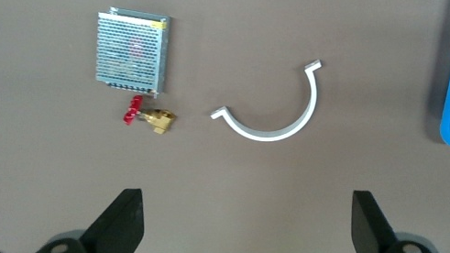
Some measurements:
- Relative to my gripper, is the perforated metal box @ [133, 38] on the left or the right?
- Looks like left.
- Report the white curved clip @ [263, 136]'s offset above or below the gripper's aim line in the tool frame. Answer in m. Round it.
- The gripper should go 0.08 m down.
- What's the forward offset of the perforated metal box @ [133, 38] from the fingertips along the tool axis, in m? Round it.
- 0.39 m.
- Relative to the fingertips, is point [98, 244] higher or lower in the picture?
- In the picture, point [98, 244] appears lower than the fingertips.
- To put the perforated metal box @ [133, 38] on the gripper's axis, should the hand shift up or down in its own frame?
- Move the gripper up.
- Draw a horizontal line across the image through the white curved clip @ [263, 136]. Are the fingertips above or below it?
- In the image, the fingertips are below the white curved clip @ [263, 136].
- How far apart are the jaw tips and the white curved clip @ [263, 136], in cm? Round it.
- About 44 cm.
